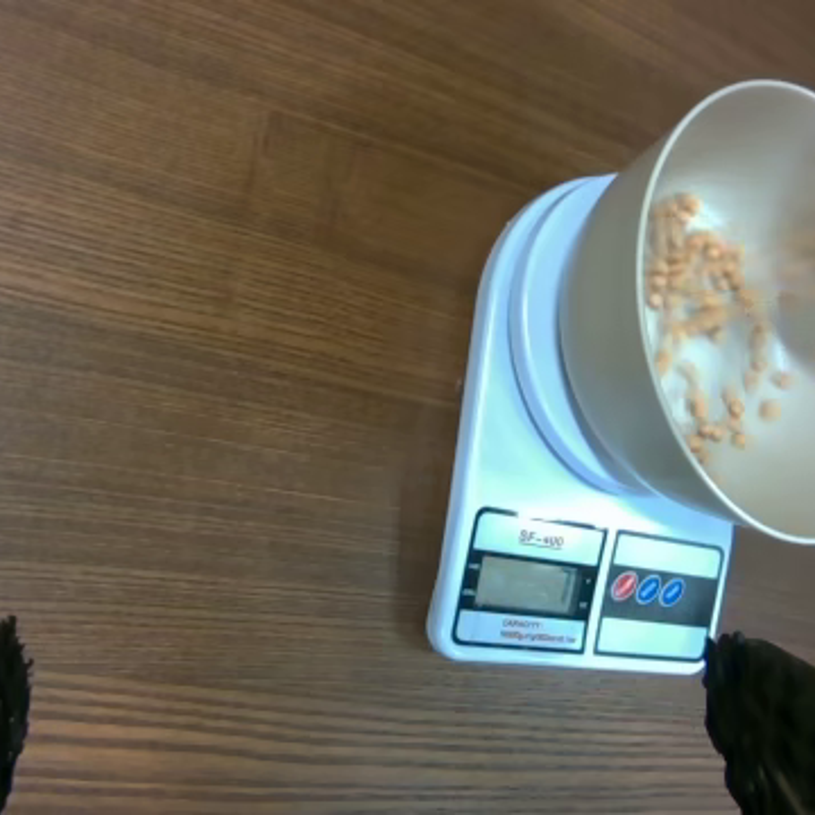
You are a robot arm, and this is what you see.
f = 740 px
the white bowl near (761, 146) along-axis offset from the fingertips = 23.5 cm
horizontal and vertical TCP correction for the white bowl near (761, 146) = right 15.0 cm, then up 3.9 cm
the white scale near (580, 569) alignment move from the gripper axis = right 8.4 cm, then down 12.6 cm
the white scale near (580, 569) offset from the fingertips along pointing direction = 18.0 cm
